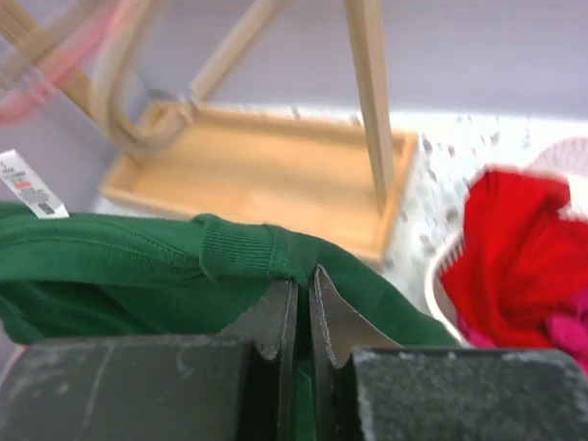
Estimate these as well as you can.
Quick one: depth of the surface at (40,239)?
16.1 cm or so.
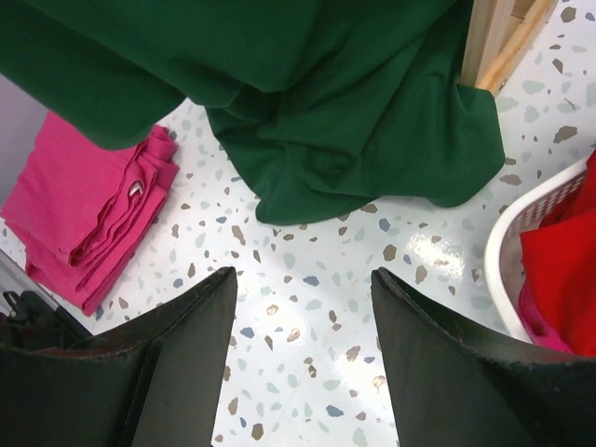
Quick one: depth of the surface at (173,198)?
51.9 cm or so.
